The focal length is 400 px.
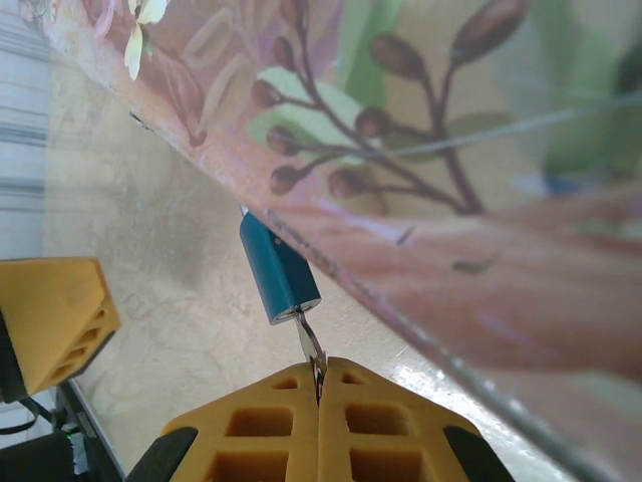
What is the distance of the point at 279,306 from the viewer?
0.282 ft

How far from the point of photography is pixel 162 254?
261 mm

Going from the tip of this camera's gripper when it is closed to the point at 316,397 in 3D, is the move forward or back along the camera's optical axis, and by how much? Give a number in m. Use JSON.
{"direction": "back", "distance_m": 0.019}

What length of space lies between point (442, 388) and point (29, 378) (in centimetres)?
16.2

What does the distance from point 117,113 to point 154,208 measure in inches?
4.30

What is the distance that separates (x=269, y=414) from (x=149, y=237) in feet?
0.764

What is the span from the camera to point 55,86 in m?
0.479

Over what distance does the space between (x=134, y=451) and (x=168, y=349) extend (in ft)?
0.357

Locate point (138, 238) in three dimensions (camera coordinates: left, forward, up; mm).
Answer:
(133, 291, 0)

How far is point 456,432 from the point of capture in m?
0.062

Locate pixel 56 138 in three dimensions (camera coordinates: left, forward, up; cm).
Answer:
(32.0, 47.8, 12.2)

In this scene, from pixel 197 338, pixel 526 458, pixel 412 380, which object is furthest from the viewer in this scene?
pixel 197 338

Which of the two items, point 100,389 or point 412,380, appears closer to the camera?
point 412,380

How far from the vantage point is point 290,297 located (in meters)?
0.084

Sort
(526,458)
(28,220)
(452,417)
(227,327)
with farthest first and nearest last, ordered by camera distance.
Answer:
1. (28,220)
2. (227,327)
3. (526,458)
4. (452,417)

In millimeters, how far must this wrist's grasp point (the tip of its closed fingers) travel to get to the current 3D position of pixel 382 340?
46

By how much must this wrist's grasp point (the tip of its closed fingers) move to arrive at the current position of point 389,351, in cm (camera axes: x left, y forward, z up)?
(-2.3, 3.9, -0.4)

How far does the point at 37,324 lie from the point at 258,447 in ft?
0.469

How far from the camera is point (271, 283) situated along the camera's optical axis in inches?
3.44

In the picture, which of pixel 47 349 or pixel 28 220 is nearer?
pixel 47 349

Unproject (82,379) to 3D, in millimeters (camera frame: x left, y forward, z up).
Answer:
(243, 404, -145)

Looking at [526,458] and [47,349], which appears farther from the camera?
[47,349]

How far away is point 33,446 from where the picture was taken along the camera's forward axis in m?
0.346

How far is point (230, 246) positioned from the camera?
0.662ft

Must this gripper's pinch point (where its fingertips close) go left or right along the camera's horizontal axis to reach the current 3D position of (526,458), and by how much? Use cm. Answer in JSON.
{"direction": "right", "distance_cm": 5.4}

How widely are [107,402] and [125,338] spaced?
0.262ft

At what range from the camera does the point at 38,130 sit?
1.837ft
